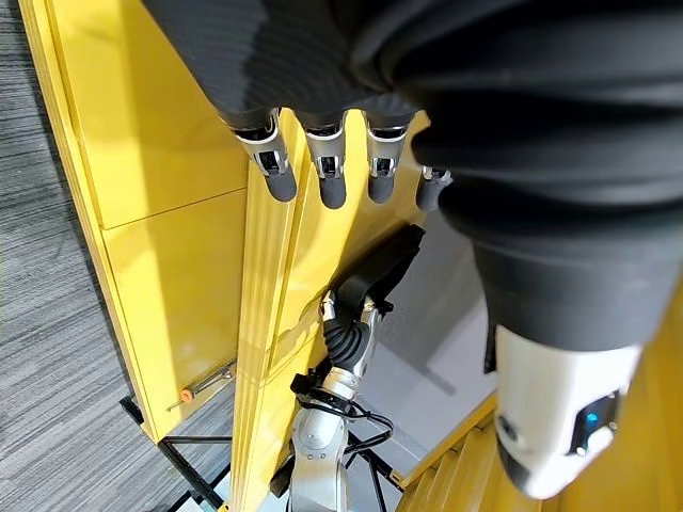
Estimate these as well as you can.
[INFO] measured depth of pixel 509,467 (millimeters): 87
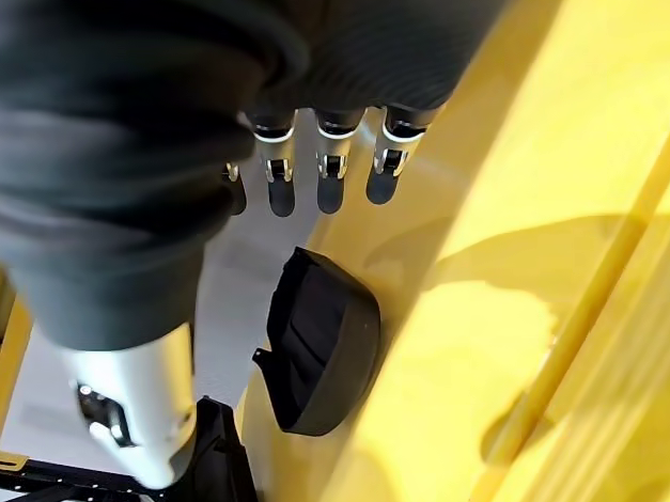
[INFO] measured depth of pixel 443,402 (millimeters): 170
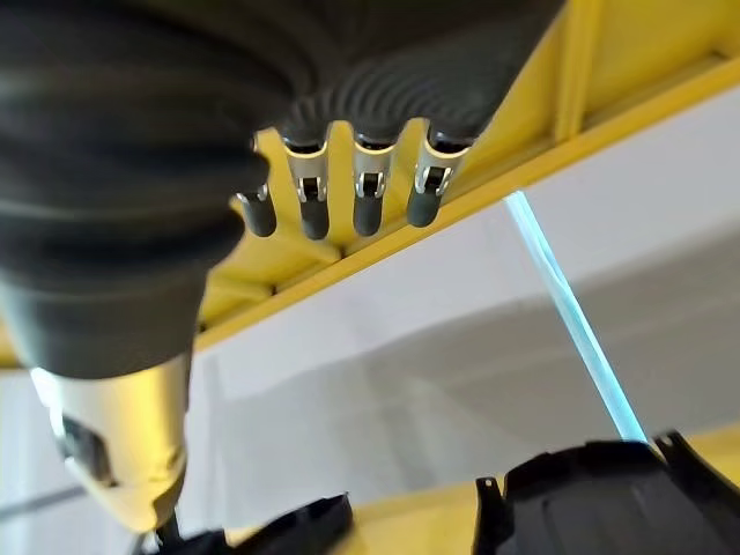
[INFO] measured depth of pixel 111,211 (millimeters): 51
